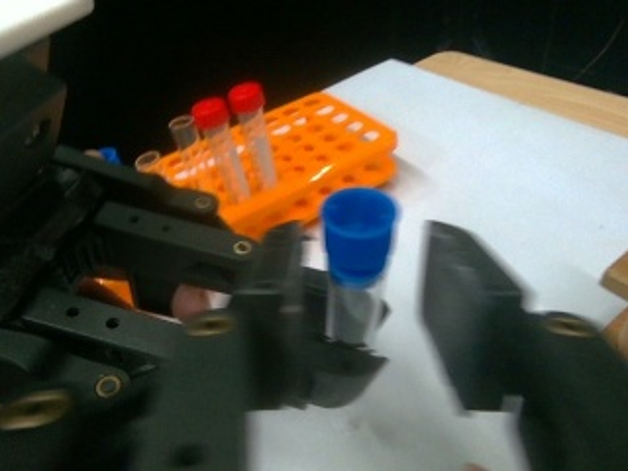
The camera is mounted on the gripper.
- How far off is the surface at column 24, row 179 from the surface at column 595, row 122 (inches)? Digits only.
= 18.1
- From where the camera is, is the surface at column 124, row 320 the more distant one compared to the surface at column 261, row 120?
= Nope.
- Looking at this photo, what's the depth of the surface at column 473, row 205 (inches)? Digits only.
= 12.8
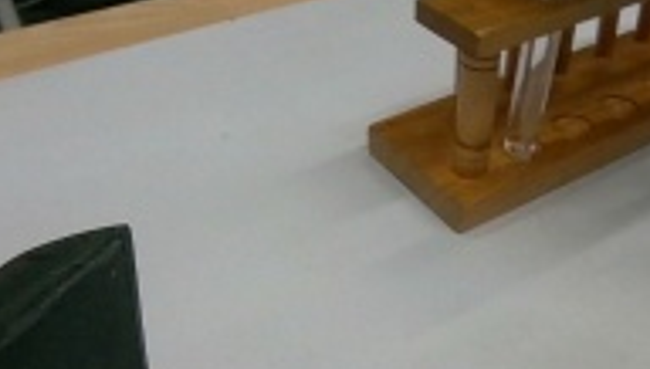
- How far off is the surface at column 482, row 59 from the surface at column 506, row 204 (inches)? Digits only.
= 2.6
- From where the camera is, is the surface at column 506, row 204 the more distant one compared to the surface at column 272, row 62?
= Nope.
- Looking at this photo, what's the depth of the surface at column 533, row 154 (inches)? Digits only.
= 11.8
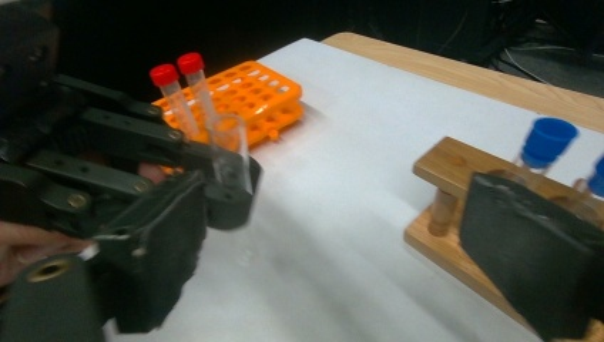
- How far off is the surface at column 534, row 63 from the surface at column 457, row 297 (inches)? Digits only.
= 70.0
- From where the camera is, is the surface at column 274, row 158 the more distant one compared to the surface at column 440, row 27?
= Nope.
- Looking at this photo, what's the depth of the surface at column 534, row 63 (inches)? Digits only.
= 59.5
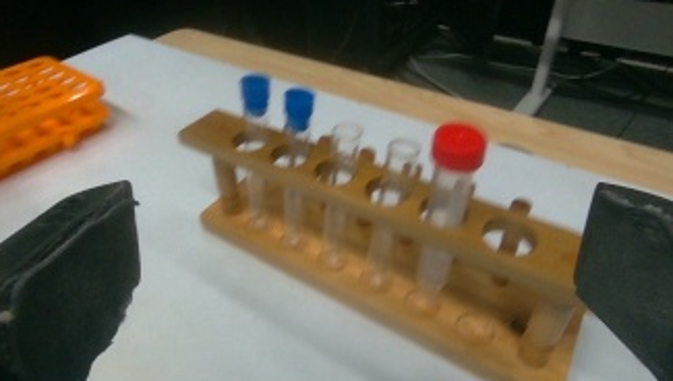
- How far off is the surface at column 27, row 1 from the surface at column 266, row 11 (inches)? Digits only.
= 31.6
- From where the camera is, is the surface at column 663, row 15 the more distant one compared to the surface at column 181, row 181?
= Yep.
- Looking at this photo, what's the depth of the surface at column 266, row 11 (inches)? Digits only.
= 64.2
